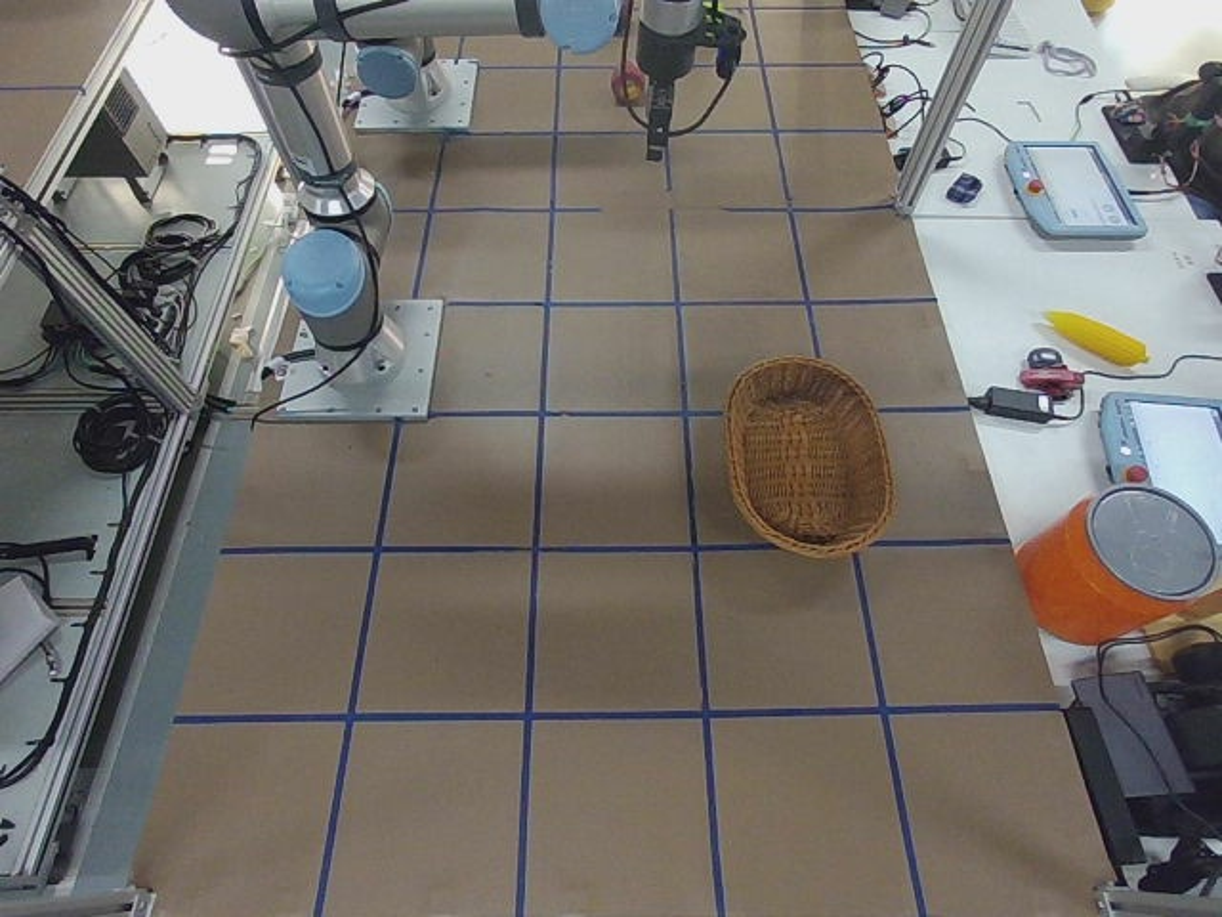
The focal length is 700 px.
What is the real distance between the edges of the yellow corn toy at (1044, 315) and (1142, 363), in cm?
18.3
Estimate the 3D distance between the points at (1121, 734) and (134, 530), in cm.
207.9
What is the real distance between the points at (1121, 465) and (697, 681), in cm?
81.8
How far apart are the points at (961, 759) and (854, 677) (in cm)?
16.0
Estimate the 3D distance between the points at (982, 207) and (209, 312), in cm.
214.4
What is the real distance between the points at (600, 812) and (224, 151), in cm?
268.7
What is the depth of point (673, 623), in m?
1.007
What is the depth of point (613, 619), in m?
1.011
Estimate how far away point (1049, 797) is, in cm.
89.2
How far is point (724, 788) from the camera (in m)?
0.903
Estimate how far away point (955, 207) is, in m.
1.522
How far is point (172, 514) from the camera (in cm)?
196.7
